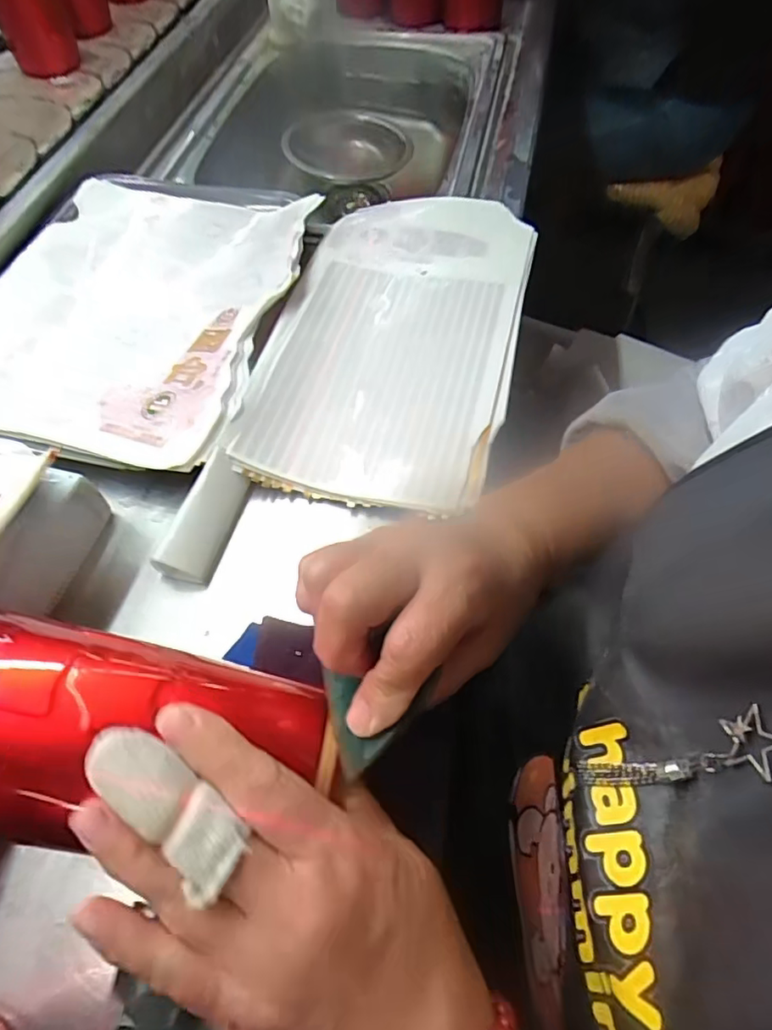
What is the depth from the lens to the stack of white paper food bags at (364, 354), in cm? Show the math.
Edge pixels: (446, 197), (344, 505)
True span across the line of sight ≈ 27.7 cm
Apparent span = sqrt((446 - 344)^2 + (505 - 197)^2) = 324 px
Focal length ≈ 570 px
Distance = focal length * true span / apparent span = 570 * 27.7 / 324 = 48.7 cm
